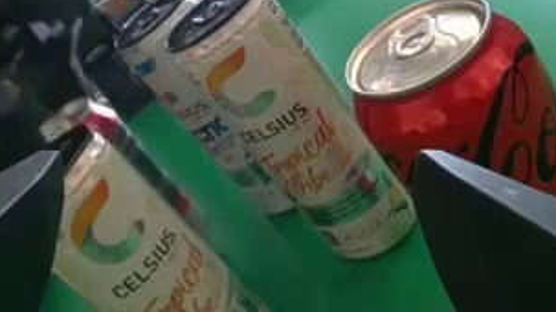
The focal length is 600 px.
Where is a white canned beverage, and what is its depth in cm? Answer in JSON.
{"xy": [239, 48], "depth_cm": 27.0}
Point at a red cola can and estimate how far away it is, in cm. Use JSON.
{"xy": [446, 74], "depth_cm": 19.0}
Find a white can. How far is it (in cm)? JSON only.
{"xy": [136, 261], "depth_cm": 24.9}
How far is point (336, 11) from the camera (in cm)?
61.9
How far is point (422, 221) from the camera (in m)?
0.104
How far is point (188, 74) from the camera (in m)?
0.288
